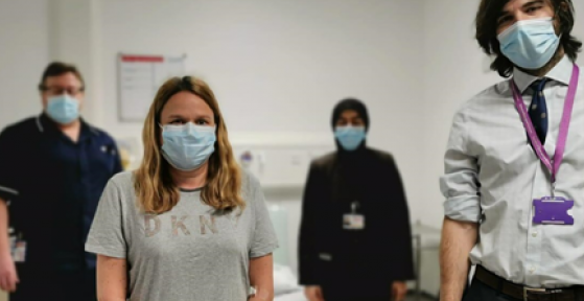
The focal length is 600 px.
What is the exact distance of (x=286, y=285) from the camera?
10.1ft

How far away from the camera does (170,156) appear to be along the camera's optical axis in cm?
159

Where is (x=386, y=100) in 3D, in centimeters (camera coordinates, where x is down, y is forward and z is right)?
(-34, 409, 65)

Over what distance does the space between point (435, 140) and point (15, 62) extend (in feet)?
8.73

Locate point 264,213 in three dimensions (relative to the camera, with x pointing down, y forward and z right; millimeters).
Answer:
(171, 1638, -73)

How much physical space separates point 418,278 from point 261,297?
2.33 metres

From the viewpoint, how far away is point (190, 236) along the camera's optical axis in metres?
1.52

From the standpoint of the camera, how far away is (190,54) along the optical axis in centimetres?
382

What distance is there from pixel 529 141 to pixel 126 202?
103cm

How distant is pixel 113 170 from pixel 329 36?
1764mm

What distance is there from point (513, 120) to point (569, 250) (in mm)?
349

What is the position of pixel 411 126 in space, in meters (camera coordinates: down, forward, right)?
(-0.16, 4.13, 0.83)

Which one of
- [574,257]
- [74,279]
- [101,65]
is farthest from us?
[101,65]

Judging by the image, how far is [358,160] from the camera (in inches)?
116

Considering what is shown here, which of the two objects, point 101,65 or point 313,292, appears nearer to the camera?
point 313,292

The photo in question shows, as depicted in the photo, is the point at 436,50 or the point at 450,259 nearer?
the point at 450,259

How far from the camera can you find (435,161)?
13.2ft

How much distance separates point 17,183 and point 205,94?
1.58 m

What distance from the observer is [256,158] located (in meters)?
3.76

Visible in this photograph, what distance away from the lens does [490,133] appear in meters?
1.55

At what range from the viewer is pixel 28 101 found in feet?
11.8

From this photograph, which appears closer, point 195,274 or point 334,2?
point 195,274

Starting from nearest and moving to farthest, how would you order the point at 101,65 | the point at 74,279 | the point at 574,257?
the point at 574,257
the point at 74,279
the point at 101,65
